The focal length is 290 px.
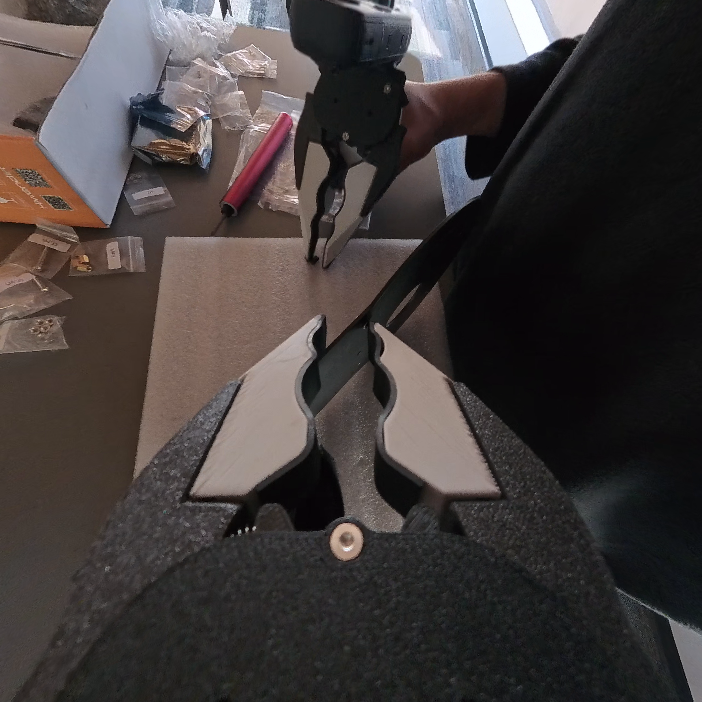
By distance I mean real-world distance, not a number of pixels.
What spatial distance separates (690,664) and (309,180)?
6.722 feet

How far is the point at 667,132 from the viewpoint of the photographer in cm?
12.8

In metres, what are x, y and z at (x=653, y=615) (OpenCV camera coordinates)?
(1.205, 1.053, 1.173)

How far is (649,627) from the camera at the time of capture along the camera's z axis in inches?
45.96

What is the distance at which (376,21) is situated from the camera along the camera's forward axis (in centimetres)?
16.5

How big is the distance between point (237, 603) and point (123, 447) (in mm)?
250

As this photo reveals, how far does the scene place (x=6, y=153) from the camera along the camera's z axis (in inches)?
8.67

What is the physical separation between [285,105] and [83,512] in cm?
49.2

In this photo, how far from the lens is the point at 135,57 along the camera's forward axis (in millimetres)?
324

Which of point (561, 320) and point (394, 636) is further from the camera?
point (561, 320)

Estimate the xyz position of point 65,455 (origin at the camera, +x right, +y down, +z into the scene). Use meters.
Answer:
(-0.218, 0.080, 0.224)

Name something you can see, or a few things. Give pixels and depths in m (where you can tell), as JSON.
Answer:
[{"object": "flat black plate", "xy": [402, 289]}, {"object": "white foam sheet", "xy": [235, 304], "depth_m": 0.284}, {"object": "grey table", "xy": [76, 399], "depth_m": 0.238}]

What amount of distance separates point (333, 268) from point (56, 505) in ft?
0.97

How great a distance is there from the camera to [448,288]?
0.33 metres

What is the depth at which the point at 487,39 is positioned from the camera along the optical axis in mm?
2476

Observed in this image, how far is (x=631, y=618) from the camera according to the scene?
1134 mm

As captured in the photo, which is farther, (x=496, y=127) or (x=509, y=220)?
(x=496, y=127)

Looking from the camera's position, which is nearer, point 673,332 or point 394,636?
point 394,636
